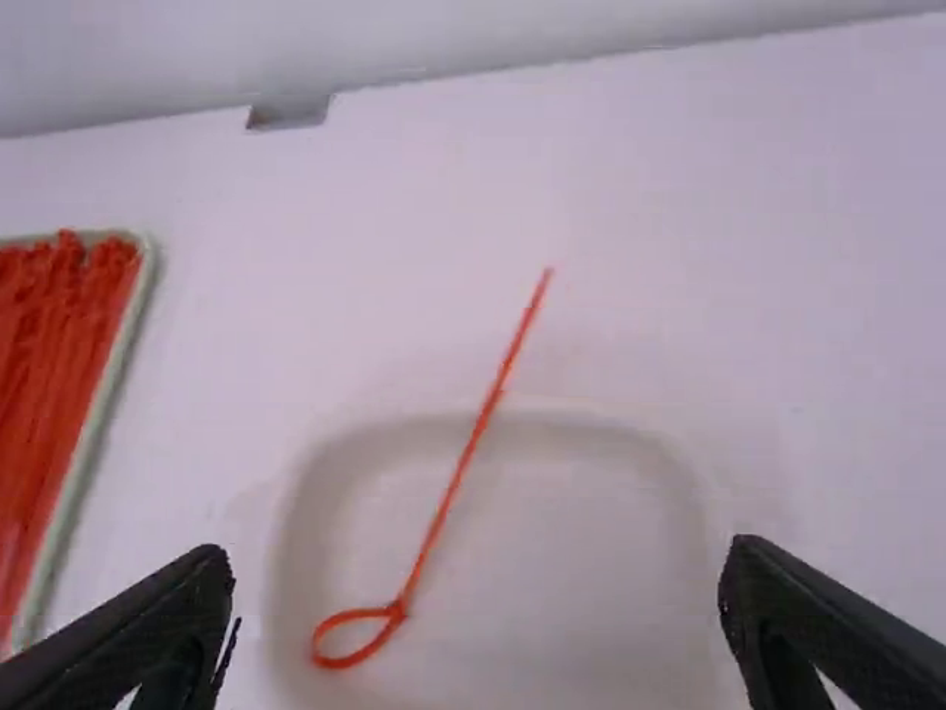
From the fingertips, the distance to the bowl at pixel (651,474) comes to eighteen centimetres.
